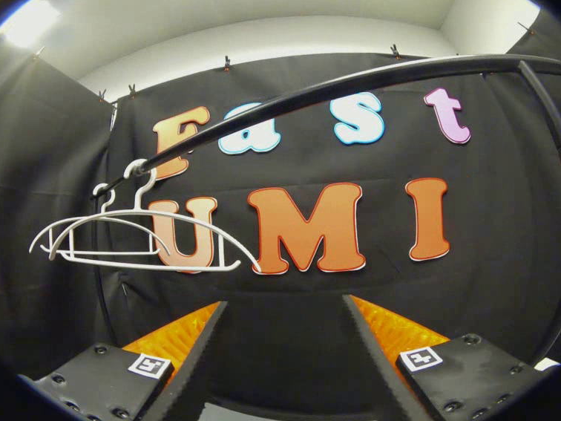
Query: Need to know if pixel (122, 243) is further from the camera than pixel (481, 192). Write 1 for yes and 0 for no.
Result: 1
Query: Between pixel (392, 288) and pixel (311, 127), what's the distance?
Result: My estimate is 66.5 cm.
Query: Say the depth of pixel (392, 288).
Result: It's about 66.8 cm away.
Query: depth of pixel (199, 279)
Result: The camera is 80.5 cm from pixel (199, 279).
Query: how far apart pixel (199, 279) and pixel (228, 194)
Result: Around 36.8 cm.
Query: Can you tell how far pixel (311, 127) is from the camera?
Result: It's 76.4 cm away.
